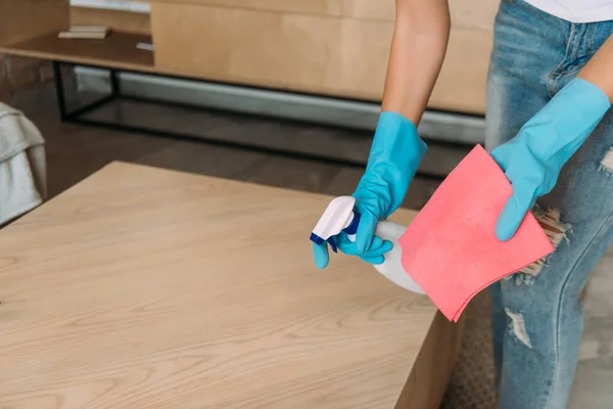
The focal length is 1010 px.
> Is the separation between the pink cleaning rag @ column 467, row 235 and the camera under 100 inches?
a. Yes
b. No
a
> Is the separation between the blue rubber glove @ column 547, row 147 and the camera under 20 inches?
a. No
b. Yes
a
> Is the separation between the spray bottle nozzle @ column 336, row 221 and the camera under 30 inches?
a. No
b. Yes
a
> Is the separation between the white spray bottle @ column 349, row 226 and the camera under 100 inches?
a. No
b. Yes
b
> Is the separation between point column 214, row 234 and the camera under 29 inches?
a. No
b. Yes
a
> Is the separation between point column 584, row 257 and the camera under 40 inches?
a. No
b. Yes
a
